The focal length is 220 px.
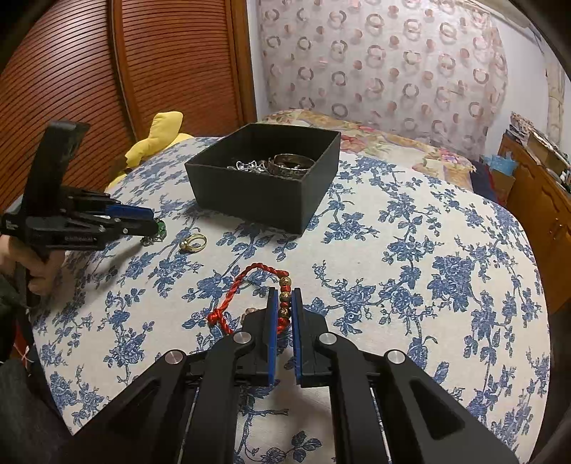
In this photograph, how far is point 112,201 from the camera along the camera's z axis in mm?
194

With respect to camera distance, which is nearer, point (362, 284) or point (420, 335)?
point (420, 335)

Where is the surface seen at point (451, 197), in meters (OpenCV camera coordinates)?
(0.223, -0.057, 0.228)

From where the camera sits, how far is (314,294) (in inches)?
6.12

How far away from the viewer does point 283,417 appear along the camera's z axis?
0.10 metres

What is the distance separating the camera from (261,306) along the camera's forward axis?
0.498 feet

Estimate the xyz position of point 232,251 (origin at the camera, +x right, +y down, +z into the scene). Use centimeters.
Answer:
(-4.5, 1.0, 18.9)

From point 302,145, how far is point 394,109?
73.78 inches

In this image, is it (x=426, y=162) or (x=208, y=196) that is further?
(x=426, y=162)

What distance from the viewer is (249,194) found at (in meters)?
0.19

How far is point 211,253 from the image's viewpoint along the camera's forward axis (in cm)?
18.9

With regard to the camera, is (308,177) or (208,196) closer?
(308,177)

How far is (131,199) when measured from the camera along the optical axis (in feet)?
0.90

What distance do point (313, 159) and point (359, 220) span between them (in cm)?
10.7

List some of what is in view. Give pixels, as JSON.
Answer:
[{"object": "red cord bracelet", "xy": [246, 282]}]

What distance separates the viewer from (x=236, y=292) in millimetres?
161

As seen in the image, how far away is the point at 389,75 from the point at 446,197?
6.053 feet

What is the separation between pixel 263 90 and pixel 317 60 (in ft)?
2.22
